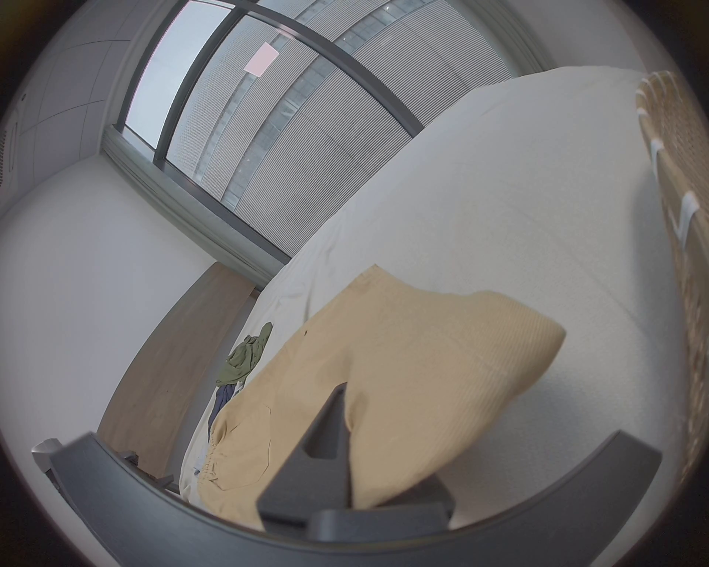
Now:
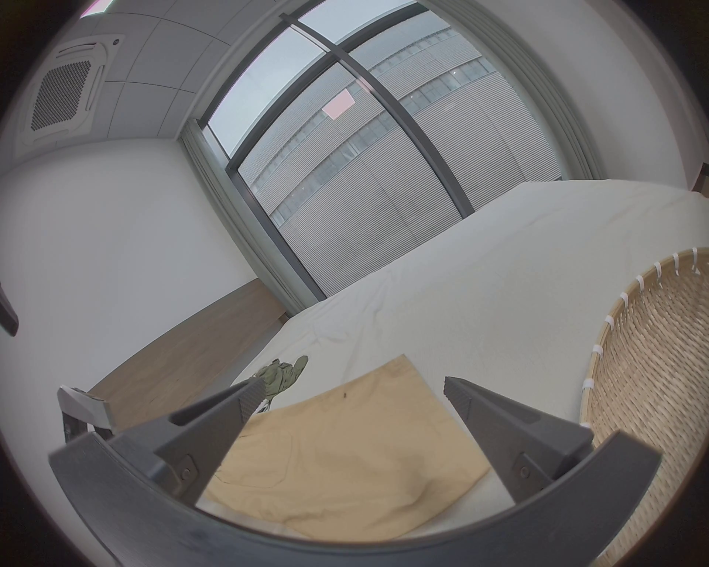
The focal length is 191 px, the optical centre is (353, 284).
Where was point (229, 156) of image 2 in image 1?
[154, 147]
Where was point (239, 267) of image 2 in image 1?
[195, 257]
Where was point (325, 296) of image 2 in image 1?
[290, 258]
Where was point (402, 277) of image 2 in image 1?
[355, 209]
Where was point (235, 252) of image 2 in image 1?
[186, 243]
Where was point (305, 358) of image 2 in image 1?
[269, 325]
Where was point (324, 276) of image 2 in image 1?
[287, 239]
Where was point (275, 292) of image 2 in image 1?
[238, 270]
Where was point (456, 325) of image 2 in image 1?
[414, 229]
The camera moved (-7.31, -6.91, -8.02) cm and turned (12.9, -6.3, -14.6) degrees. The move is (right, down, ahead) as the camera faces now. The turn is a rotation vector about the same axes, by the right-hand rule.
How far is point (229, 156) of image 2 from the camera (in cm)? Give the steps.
In image 1: (154, 147)
Lens distortion: too large to triangulate
Depth ≈ 155.8 cm
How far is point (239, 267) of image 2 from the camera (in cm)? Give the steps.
In image 1: (195, 257)
Lens distortion: too large to triangulate
Depth ≈ 154.5 cm
